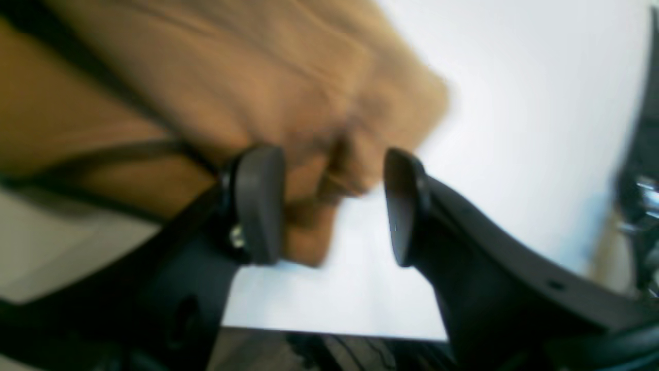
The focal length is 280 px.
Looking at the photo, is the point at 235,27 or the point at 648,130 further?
the point at 648,130

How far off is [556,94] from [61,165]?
1.207 feet

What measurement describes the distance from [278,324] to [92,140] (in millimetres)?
127

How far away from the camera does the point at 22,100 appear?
92mm

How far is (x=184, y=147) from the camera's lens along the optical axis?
0.381 feet

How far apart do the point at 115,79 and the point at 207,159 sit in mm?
43

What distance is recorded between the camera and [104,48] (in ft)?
0.32

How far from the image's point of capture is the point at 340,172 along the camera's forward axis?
15.2cm

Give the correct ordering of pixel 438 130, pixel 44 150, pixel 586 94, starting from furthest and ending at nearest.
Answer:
pixel 586 94, pixel 438 130, pixel 44 150

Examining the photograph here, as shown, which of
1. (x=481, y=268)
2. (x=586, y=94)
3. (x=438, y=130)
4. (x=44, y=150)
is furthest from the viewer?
(x=586, y=94)

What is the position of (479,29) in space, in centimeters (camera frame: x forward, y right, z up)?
(20.5, 10.9, 11.4)

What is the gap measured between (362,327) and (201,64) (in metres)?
0.18

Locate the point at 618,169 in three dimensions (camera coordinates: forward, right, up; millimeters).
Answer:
(369, 383, 21)

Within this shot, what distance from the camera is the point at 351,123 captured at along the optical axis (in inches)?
5.83

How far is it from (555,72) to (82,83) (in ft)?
1.15

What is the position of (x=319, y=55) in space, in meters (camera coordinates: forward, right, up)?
(0.135, -0.005, 0.062)

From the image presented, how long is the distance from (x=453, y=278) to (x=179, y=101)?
114 mm

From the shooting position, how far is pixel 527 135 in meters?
0.26

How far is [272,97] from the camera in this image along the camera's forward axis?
12.9 centimetres

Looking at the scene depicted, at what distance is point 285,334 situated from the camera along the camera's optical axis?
16.7cm

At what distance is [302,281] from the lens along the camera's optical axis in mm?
166

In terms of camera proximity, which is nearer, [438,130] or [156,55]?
[156,55]

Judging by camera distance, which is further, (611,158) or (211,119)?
(611,158)
